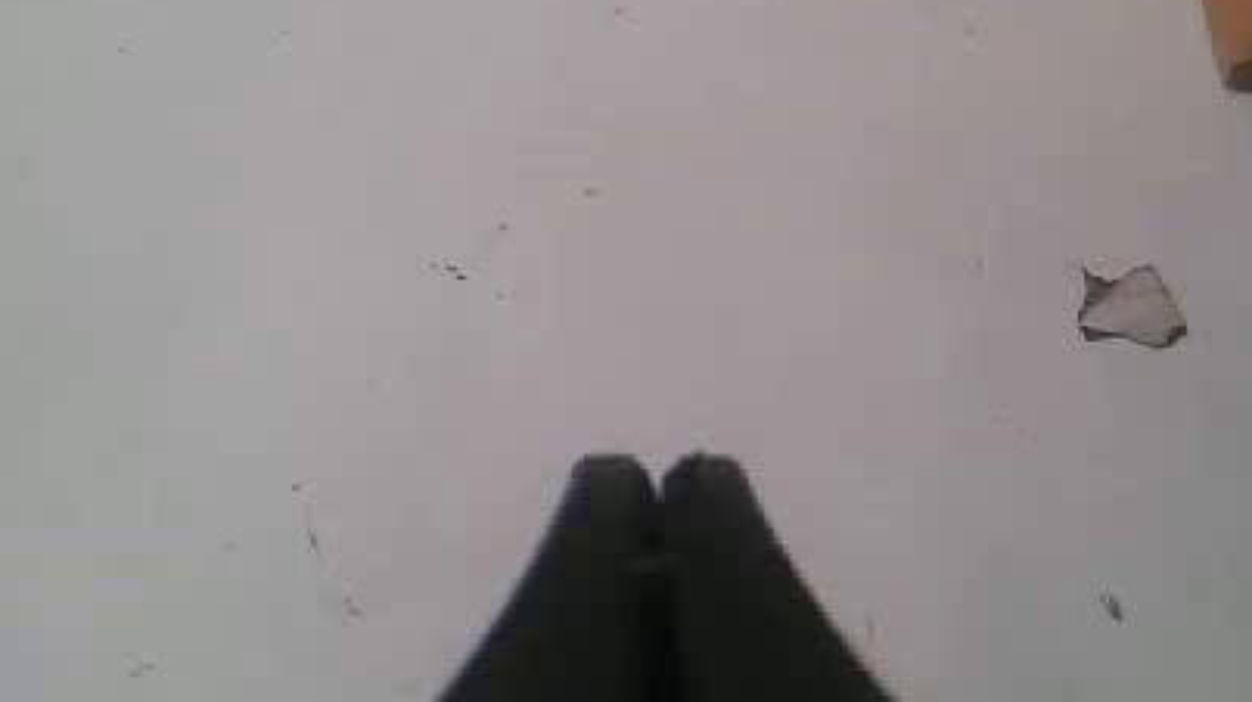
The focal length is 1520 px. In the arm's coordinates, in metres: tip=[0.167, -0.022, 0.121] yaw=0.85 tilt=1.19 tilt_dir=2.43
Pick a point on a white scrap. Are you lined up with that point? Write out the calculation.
White scrap: pixel (1132, 305)
Going straight down, the gripper lands: below the picture
Error right in the picture ≈ 0.096 m
Error up in the picture ≈ 0.141 m
Picture right, in the arm's axes = (cos(yaw), sin(yaw)) = (cos(0.85), sin(0.85)) = (0.660, 0.751)
Picture up, in the arm's axes = (-sin(yaw), cos(yaw)) = (-0.751, 0.660)
Move = error right * picture right + error up * picture up = 0.096 * (0.660, 0.751) + 0.141 * (-0.751, 0.660) = (-0.043, 0.165) m
Goal = tip + move = (0.167, -0.022) + (-0.043, 0.165) = (0.124, 0.143) m
Length of the move = sqrt((-0.043)^2 + 0.165^2) = 0.171 m
Lined up (within 0.02 m)? 0.171 >= 0.02, so no
